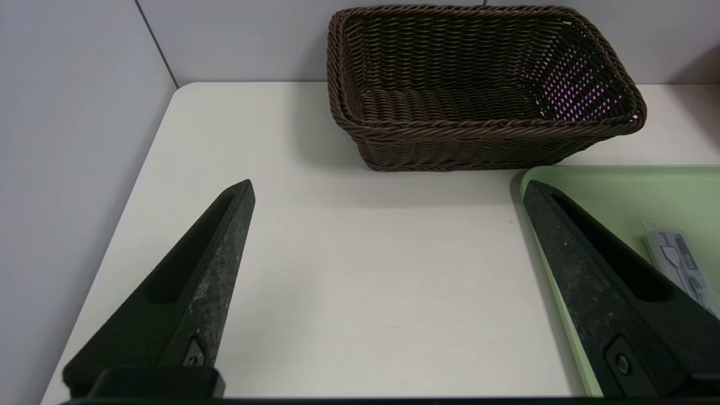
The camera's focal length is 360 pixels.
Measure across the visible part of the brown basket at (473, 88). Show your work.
Real size ~ 29.7 cm
Edges: (328, 87), (636, 87)
Size in the image = 636 - 328 = 308 px
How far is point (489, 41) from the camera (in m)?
0.442
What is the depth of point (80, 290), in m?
0.336
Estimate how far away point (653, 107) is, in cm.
48.9
